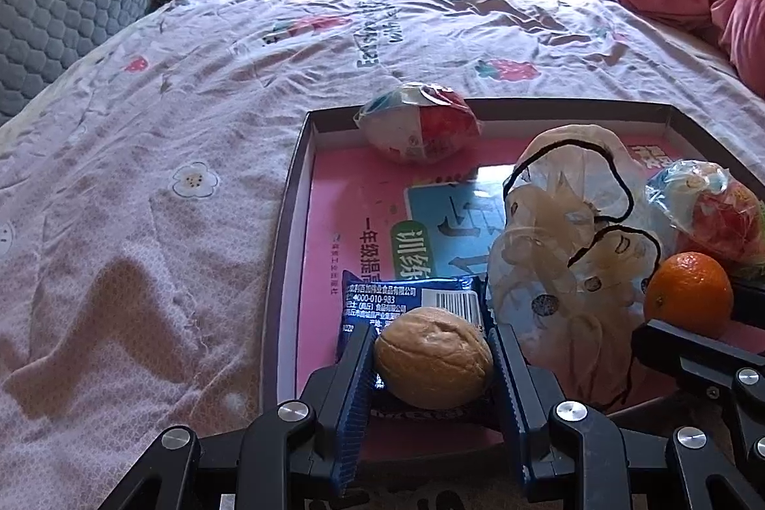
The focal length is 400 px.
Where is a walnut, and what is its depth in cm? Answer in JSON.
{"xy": [432, 366], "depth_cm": 9.8}
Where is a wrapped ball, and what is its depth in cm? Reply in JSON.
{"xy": [421, 124], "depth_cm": 22.9}
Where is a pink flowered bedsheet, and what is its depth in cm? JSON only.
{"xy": [118, 176], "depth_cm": 22.5}
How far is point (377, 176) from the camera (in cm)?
25.2
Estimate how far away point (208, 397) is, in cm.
14.2
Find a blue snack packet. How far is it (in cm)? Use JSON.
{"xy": [411, 296], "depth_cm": 15.1}
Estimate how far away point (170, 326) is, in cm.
15.8
